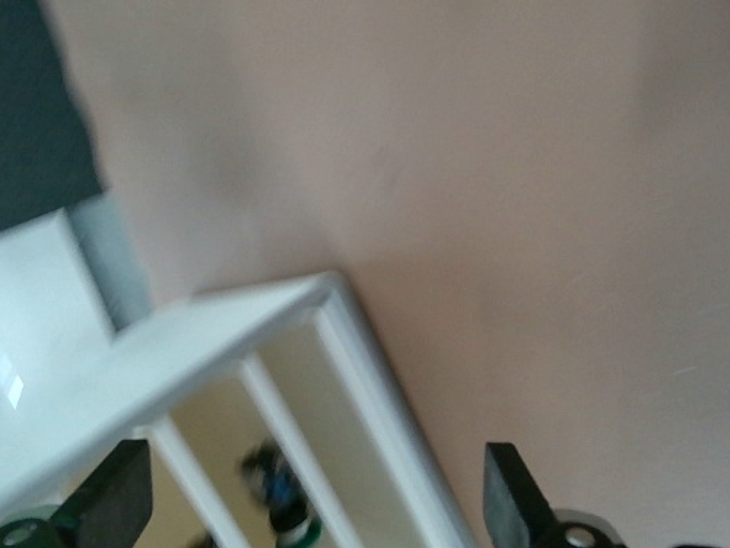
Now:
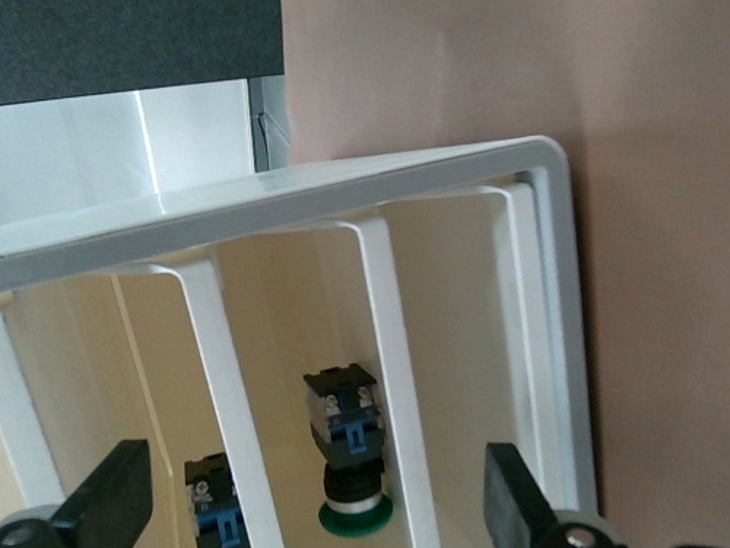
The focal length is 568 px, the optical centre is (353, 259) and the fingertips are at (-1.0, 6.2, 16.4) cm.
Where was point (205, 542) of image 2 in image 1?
out of view
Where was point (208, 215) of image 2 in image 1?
[156, 396]
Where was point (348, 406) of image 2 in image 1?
[271, 468]
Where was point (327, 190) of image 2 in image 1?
[219, 352]
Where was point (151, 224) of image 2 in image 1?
[126, 413]
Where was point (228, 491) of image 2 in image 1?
out of view
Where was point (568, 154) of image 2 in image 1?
[346, 274]
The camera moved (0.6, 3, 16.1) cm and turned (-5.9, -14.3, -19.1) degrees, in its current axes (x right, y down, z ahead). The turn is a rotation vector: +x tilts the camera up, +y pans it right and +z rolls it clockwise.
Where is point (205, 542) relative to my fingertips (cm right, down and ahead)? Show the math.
Match in image 1: out of view, so can't triangulate
Depth by eye ≈ 25.6 cm
Right of the camera ≈ -6.8 cm
Down from the camera ≈ 12.9 cm
Offset = (right, down, depth) - fingertips = (-6.8, 12.9, 25.6) - (-1.0, 6.2, 16.4) = (-5.8, 6.7, 9.2) cm
Between the fingers? no
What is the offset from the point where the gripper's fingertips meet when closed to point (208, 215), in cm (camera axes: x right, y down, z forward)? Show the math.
Match in image 1: (156, 396)
Lens distortion: small
Corrected for the turn = (156, 396) rotated by (5.9, 14.3, 19.1) degrees = (283, 286)
Shift in x = 283 - 208 = 75 px
Pixels from centre = 283 - 353 = -70 px
Depth = (focal length · move right - pixels from centre · move ahead) / shift = (568 · 0.6 - (-70) · 16.1) / 75 = (340.8 - (-1127)) / 75 = 1467.8 / 75 = 19.6 cm
Right of the camera = (x - centre x) · depth / focal length = (208 - 353) · 19.6 / 568 = -5.0 cm
Down from the camera = (y - centre y) · depth / focal length = (215 - 259) · 19.6 / 568 = -1.5 cm
Offset = (right, down, depth) - fingertips = (-5.0, -1.5, 19.6) - (-1.0, 6.2, 16.4) = (-4.0, -7.7, 3.2) cm
Between the fingers? no
